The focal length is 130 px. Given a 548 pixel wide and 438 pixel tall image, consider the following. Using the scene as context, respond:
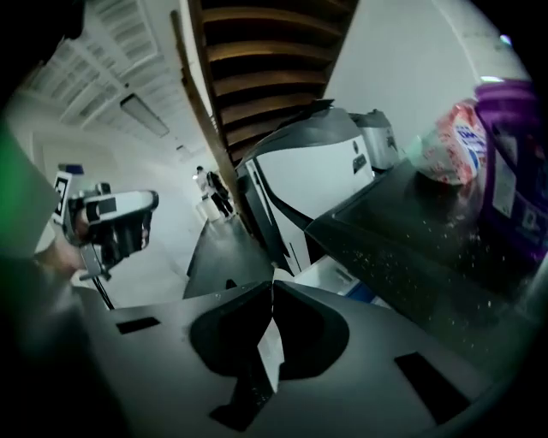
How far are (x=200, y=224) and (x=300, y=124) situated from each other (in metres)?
3.76

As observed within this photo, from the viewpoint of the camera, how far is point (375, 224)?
16.0 centimetres

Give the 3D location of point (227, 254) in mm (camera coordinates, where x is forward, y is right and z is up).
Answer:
(1901, -708, -556)

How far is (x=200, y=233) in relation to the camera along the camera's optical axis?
3.11 m

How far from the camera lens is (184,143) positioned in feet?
8.90

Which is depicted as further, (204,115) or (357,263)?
(204,115)

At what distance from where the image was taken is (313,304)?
6.6 centimetres

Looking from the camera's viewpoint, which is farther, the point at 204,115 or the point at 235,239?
the point at 235,239

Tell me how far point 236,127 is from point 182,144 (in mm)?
2723

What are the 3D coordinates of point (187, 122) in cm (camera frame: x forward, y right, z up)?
(207.7, -182.1, 206.4)

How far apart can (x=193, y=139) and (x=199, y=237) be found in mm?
2585

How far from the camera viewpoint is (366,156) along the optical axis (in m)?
0.47

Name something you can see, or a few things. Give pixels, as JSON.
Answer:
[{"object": "drawer", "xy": [338, 278]}]

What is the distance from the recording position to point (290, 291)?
0.09 metres

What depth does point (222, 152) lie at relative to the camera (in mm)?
1267

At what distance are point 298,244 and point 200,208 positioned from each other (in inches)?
162.27

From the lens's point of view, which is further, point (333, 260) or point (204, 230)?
point (204, 230)

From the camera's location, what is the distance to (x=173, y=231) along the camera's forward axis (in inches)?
76.12
